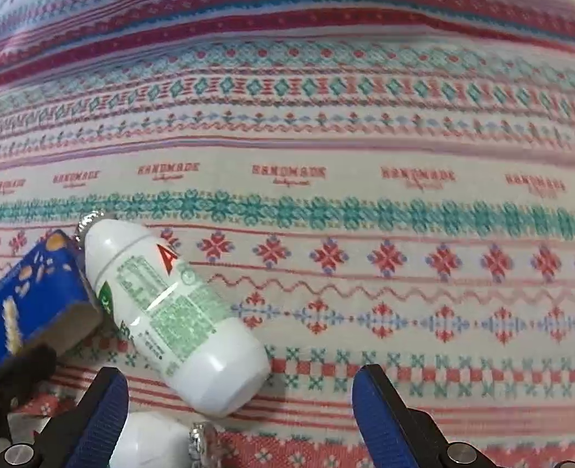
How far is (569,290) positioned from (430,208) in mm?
90

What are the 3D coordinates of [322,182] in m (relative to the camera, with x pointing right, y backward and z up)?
(0.019, -0.225, 0.028)

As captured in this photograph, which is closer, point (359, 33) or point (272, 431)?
point (272, 431)

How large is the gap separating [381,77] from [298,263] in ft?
0.463

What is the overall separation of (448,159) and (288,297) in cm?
12.1

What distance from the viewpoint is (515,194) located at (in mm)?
207

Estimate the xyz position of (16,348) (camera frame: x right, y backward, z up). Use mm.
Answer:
(-131, -162, -54)

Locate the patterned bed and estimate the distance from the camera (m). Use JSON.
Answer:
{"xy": [351, 110], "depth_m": 0.245}

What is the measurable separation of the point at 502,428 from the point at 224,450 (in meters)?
0.129

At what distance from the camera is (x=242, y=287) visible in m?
0.203

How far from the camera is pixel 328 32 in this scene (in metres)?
0.272

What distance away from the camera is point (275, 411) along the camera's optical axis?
6.82 inches

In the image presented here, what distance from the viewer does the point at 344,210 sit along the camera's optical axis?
21.6 centimetres

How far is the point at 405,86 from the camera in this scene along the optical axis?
249 millimetres

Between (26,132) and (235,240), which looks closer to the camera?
(235,240)

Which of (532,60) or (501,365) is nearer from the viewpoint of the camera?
(501,365)

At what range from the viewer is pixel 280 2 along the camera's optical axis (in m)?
0.263

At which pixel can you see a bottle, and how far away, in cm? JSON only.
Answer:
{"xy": [175, 319], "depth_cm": 15.3}

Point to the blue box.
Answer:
[32,309]

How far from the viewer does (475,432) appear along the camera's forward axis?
0.156m
